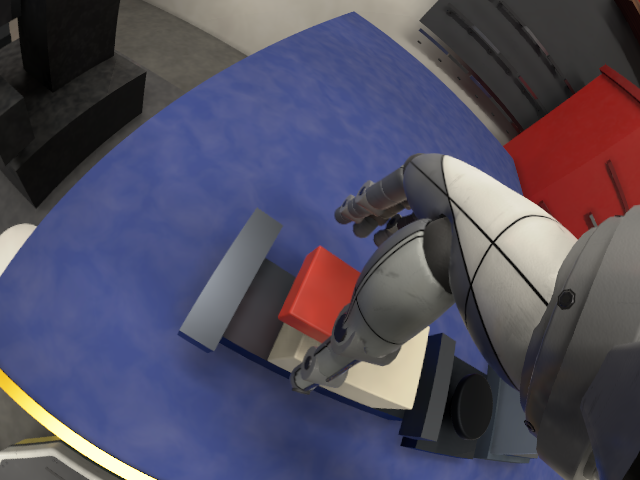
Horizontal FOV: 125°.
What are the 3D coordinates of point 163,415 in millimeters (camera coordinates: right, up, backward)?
(-144, -162, -209)

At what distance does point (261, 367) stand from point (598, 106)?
1547 mm

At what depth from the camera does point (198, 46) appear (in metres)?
1.636

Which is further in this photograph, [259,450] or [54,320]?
[259,450]

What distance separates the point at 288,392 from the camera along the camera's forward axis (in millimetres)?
280

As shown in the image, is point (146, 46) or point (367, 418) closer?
point (367, 418)

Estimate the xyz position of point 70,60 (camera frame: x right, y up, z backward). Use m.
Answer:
(-0.971, 0.699, -0.687)

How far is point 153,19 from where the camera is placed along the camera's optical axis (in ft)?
5.037

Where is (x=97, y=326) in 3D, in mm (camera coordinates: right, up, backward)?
(-208, -81, -210)

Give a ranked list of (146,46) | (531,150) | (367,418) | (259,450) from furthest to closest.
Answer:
(146,46) > (531,150) > (367,418) > (259,450)

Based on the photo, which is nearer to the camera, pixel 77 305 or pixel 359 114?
pixel 77 305

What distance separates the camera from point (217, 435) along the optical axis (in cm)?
22.5

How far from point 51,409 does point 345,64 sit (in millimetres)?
844

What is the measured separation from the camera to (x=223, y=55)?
1717 millimetres

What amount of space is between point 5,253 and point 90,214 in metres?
0.705

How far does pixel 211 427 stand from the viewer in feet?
0.743

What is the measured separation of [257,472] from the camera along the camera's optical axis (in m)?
0.224

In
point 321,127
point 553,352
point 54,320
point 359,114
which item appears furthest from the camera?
point 359,114

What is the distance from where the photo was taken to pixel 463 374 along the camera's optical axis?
1.256ft

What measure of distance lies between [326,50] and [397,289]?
29.57 inches

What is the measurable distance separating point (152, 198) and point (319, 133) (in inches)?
11.70

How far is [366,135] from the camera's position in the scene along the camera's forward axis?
0.548m

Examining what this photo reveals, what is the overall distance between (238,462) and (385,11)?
198.5 centimetres
